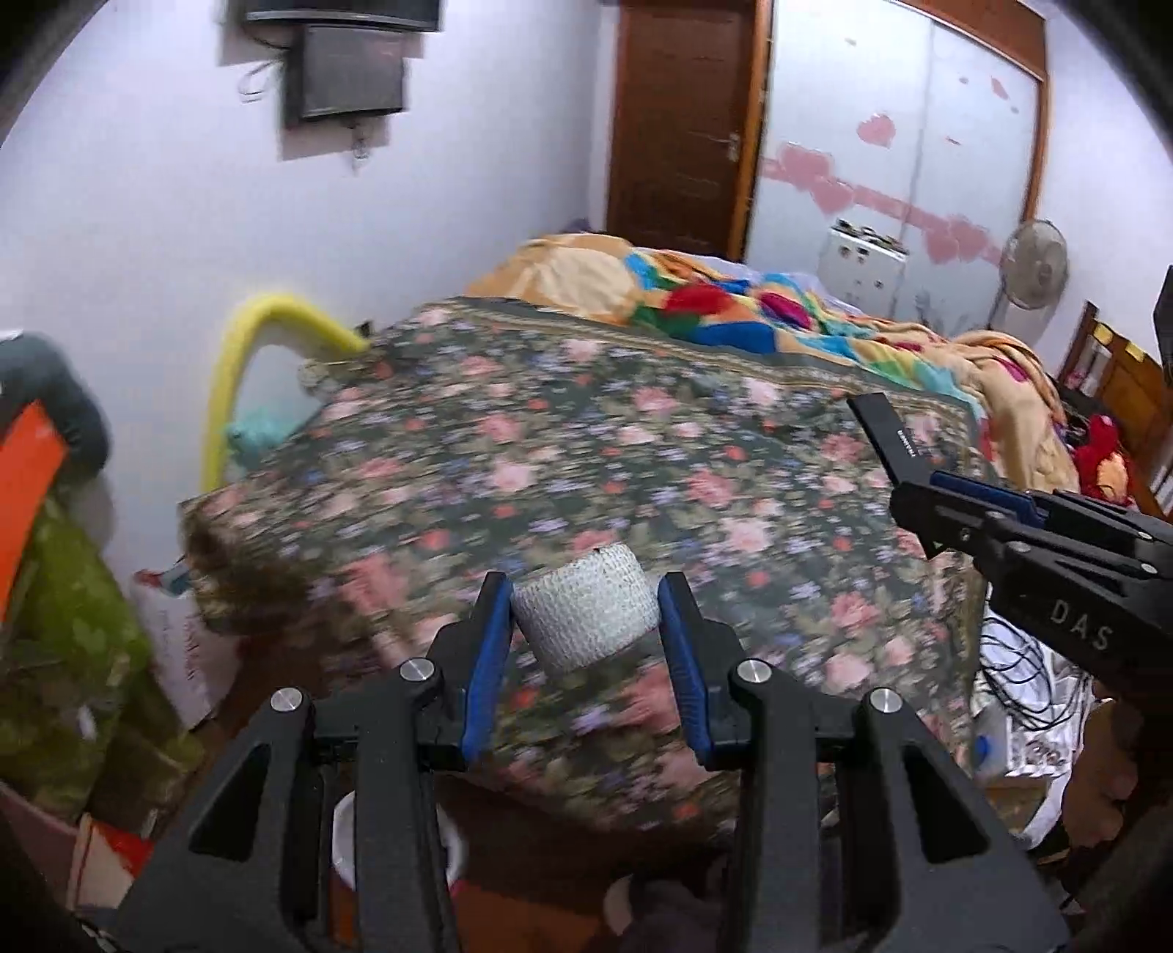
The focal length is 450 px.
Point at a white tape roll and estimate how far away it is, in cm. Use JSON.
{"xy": [576, 613], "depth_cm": 9.5}
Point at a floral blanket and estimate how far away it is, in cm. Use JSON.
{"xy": [515, 438], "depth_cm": 54.7}
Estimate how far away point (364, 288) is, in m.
1.205
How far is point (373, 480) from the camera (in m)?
0.459
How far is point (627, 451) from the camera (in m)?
0.554
